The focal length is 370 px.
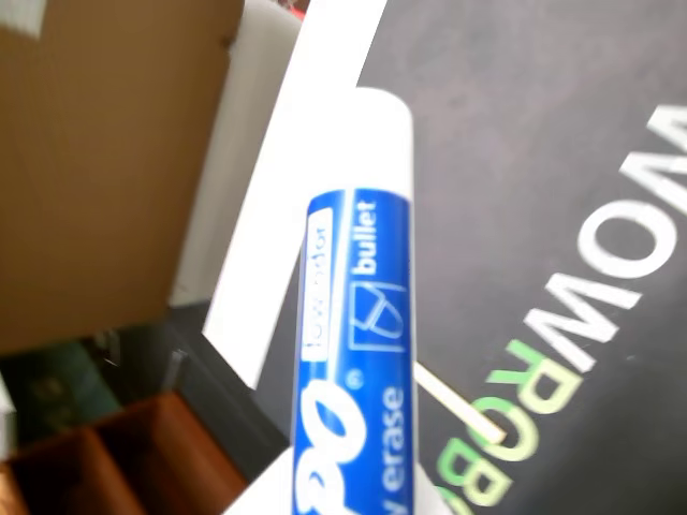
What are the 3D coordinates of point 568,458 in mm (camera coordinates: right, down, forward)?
(130, 113, 214)

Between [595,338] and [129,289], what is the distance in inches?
18.59

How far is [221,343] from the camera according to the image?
407 mm

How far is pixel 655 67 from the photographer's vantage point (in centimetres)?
17.8

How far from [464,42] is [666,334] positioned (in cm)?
19.8

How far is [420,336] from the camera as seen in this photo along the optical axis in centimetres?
26.4

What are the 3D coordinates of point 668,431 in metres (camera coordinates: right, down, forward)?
(0.166, 0.086, 0.185)

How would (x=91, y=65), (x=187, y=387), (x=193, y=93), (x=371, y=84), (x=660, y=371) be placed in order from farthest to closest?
(x=187, y=387) → (x=193, y=93) → (x=91, y=65) → (x=371, y=84) → (x=660, y=371)

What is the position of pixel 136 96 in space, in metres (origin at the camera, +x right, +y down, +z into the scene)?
(-0.191, -0.156, 0.348)

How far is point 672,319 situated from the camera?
0.182 m

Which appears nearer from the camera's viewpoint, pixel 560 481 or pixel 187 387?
pixel 560 481

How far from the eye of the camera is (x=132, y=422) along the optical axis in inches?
61.76

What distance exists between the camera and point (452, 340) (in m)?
0.250

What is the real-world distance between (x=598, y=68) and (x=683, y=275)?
0.370ft

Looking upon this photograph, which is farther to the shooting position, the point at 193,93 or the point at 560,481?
the point at 193,93

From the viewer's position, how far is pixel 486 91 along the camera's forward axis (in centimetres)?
22.6

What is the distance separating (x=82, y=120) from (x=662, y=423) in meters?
0.466

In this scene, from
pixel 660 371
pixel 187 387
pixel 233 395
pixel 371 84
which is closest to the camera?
pixel 660 371

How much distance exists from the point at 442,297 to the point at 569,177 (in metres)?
0.102

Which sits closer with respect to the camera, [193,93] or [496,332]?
[496,332]

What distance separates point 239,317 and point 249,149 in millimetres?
211

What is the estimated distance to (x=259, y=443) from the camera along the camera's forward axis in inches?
51.82

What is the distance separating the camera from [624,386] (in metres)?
0.195
